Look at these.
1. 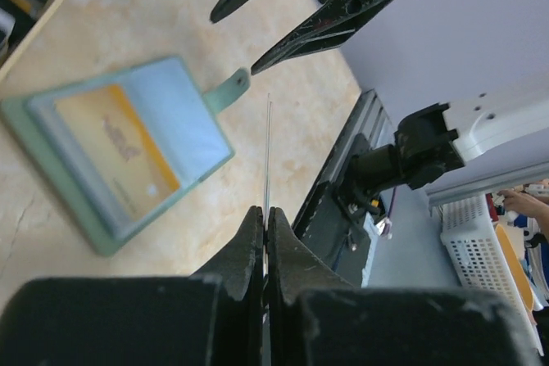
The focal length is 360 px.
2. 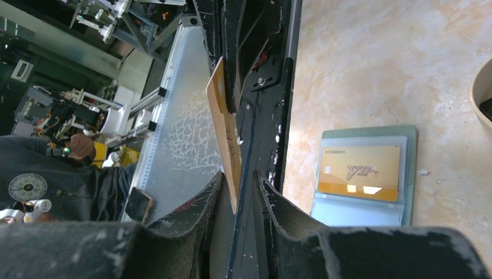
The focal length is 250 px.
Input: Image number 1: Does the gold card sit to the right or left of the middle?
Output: left
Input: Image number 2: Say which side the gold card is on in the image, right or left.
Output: right
